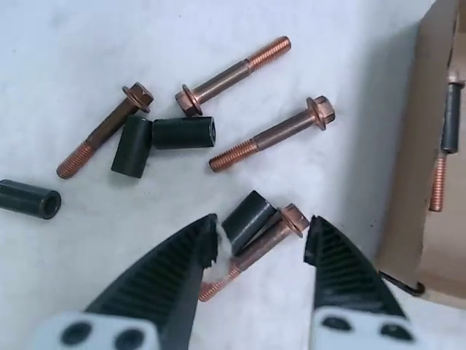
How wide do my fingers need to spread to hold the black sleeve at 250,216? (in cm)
Looks like 1.7 cm.
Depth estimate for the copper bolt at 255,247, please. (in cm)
It's about 17.4 cm away.
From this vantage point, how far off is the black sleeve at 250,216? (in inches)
The camera is 6.7 in from the black sleeve at 250,216.
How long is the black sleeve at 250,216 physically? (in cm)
I'd say 2.8 cm.
